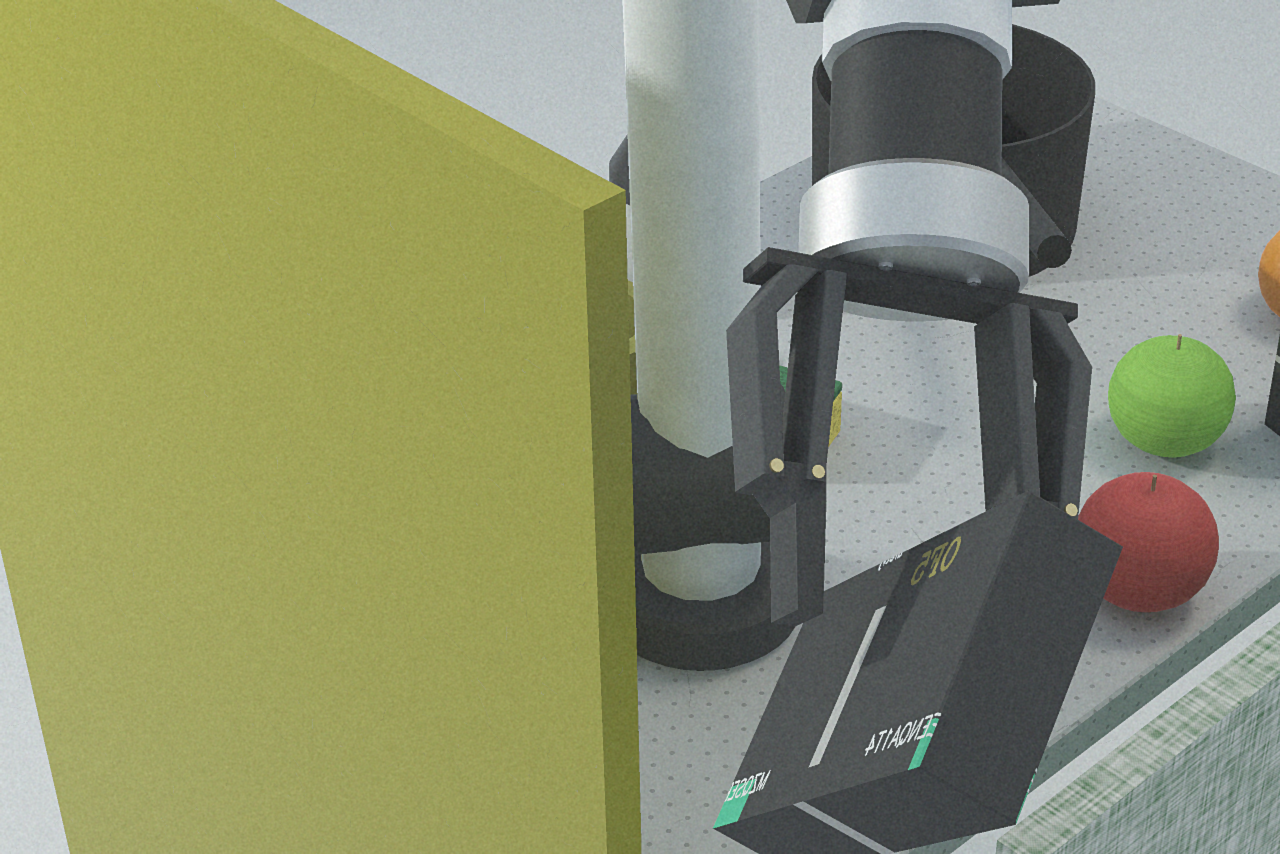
Depth reading at the box at (924, 690)? Round it. Reply in plain English.
Around 0.7 m.
Say whether point (88, 803) sits closer to the lens than point (1017, 102) does. Answer yes or no.
yes
Between point (1191, 414) and point (294, 657), which is nearer the lens? Reply in plain English.
It's point (294, 657).
Seen from the camera, which is farther off, point (569, 95) or point (712, 503)? Reply in plain English.
Point (569, 95), by depth.
please estimate depth for point (699, 638)
Round it. Reply in plain English.
Estimated at 1.3 m.
need distance the box at (924, 690) to point (712, 503)
Round it. Reply in plain English.
About 0.6 m apart.
If you stretched a string from point (699, 638) straight to point (1191, 414), how long would it be? Round it. Reply in plain English.
~0.4 m
